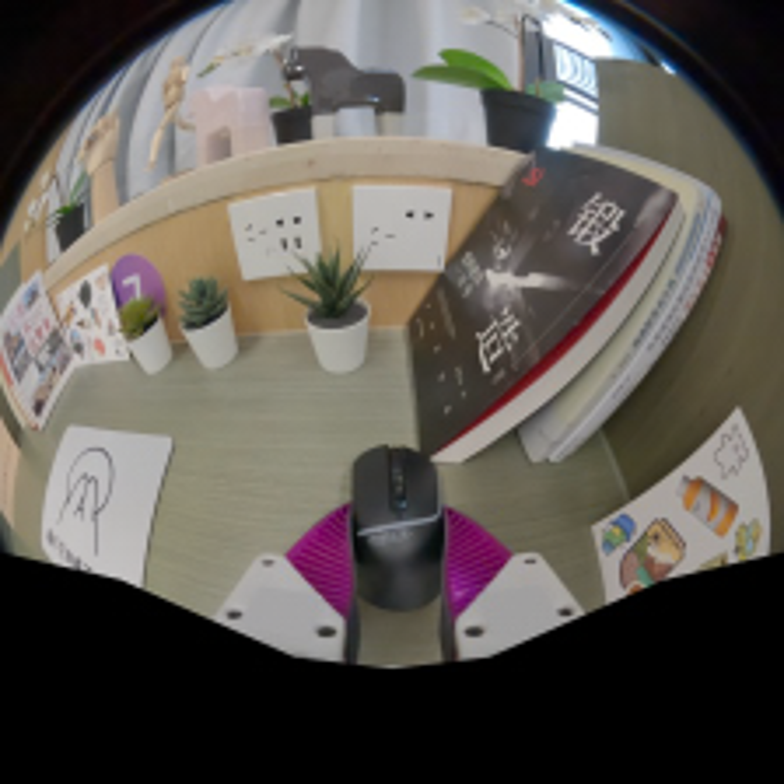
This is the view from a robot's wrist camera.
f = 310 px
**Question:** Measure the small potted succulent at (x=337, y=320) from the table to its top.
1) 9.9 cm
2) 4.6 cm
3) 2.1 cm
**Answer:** 1)

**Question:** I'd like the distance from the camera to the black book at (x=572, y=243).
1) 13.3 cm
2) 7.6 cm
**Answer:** 1)

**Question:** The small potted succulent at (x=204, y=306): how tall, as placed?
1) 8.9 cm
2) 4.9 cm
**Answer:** 1)

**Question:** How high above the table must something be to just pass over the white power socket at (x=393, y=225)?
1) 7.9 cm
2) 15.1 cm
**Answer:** 2)

